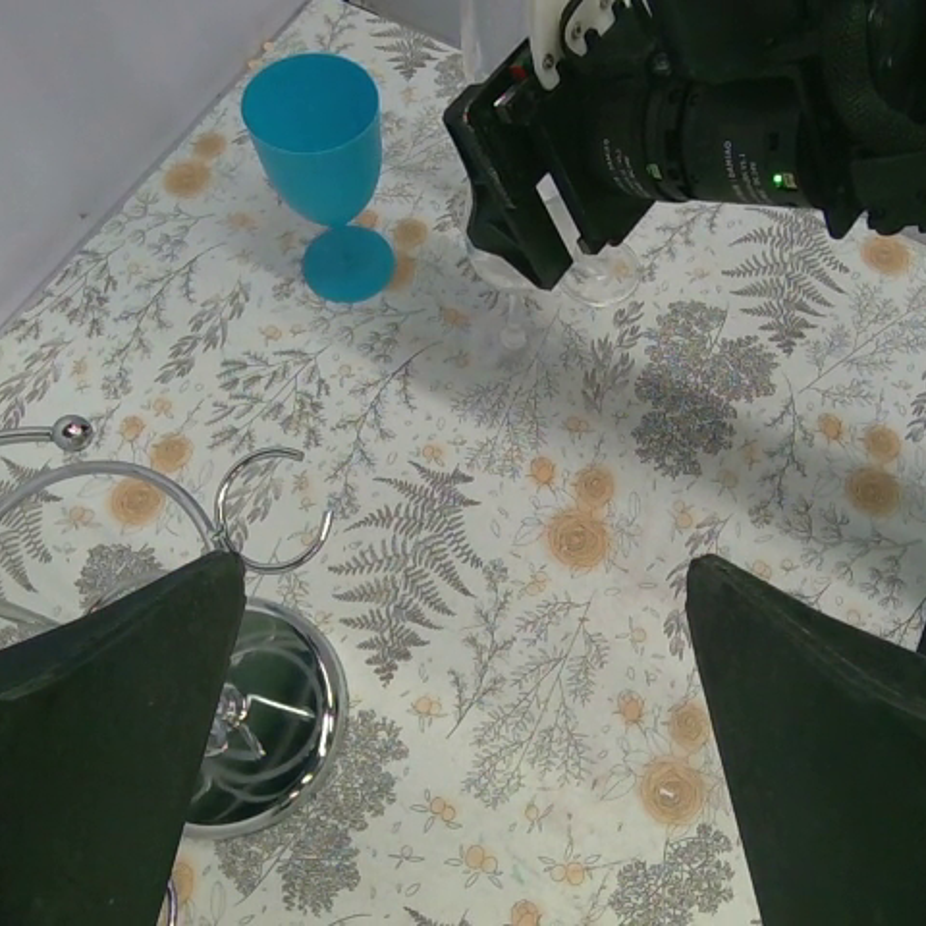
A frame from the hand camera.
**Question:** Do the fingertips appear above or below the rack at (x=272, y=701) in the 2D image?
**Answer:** above

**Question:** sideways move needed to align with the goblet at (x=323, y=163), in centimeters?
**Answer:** left by 9.0 cm

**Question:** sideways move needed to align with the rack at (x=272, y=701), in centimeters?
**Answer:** left by 12.5 cm

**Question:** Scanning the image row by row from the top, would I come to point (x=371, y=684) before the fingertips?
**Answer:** no

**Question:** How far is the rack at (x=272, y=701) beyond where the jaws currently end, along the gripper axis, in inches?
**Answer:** about 4.3 in

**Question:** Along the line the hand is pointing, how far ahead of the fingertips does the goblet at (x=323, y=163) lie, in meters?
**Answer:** about 0.352 m

